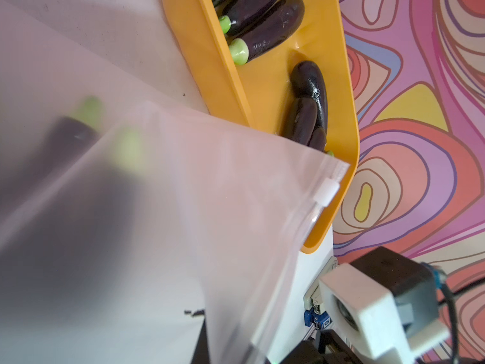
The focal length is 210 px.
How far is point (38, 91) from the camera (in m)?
0.15
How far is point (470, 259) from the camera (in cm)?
40.0
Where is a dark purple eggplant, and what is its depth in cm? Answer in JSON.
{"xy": [277, 24], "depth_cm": 26.0}
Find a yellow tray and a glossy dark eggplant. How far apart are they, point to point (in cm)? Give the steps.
Yellow tray: pixel (316, 43), depth ≈ 32.3 cm
Glossy dark eggplant: pixel (299, 127), depth ≈ 31.4 cm
Difference in the image plane ≈ 12.5 cm
Depth difference = 32.3 - 31.4 = 0.9 cm
Straight-line distance = √(difference in the image plane² + depth difference²) = √(12.5² + 0.9²) = 12.5 cm
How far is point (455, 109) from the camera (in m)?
0.37
